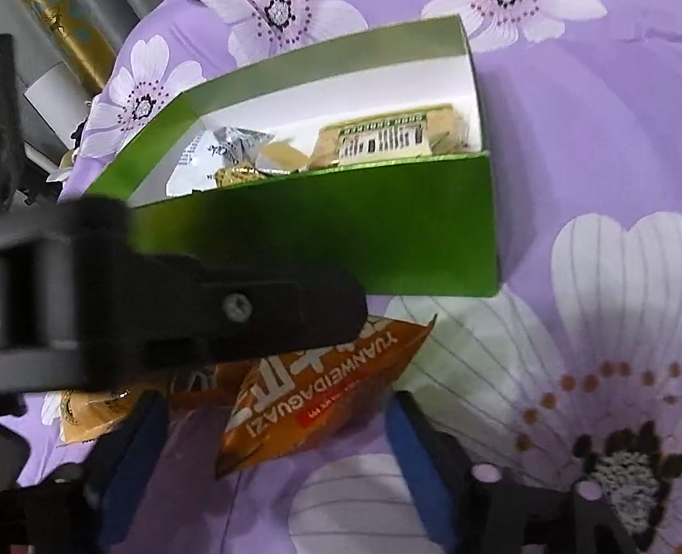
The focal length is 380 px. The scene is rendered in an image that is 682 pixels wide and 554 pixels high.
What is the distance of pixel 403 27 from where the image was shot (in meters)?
0.237

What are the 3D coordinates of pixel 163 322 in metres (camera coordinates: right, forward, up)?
(-0.021, 0.042, -0.005)

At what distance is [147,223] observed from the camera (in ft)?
0.565

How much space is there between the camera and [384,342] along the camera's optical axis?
0.115 m

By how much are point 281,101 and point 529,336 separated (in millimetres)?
280

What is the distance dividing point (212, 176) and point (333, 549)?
0.811 feet

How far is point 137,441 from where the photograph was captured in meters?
0.081

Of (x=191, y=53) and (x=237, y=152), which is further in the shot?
(x=191, y=53)

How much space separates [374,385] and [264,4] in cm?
51.9

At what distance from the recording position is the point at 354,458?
0.129 metres

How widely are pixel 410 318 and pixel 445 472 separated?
0.091 metres

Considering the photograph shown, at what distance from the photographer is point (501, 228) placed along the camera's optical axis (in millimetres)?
176

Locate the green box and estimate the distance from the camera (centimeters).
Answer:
[341, 229], 14.6 centimeters

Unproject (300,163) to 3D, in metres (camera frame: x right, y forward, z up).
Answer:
(-0.020, 0.194, 0.060)

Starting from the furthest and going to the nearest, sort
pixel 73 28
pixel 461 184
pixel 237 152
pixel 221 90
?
1. pixel 73 28
2. pixel 221 90
3. pixel 237 152
4. pixel 461 184

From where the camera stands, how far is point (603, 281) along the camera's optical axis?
0.137 metres

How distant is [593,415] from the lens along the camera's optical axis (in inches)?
4.21

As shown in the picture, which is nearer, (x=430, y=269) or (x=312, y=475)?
(x=312, y=475)
